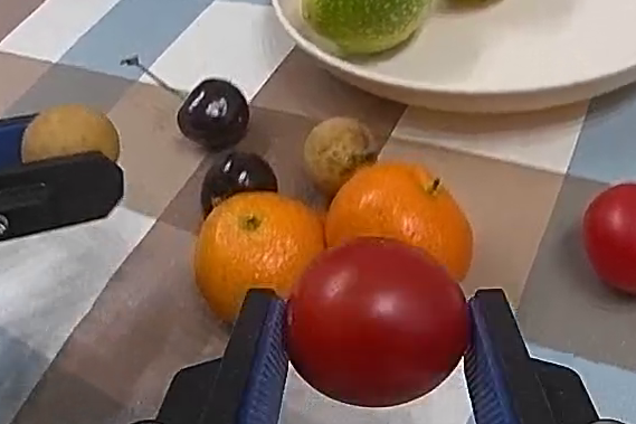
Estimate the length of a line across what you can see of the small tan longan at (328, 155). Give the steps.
Real size ≈ 2.8 cm
Opposite edges: (307, 174), (367, 124)
Size in the image = √((367 - 307)² + (174 - 124)²) = 78 px
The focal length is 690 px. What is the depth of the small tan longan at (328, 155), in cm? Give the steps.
Depth = focal length × real size / size in the image = 690 × 2.8 / 78 = 24.8 cm
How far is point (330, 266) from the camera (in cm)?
11.6
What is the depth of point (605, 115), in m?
0.263
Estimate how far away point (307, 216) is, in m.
0.214
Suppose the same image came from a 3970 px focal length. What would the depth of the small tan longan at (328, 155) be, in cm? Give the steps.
Depth = focal length × real size / size in the image = 3970 × 2.8 / 78 = 142.5 cm
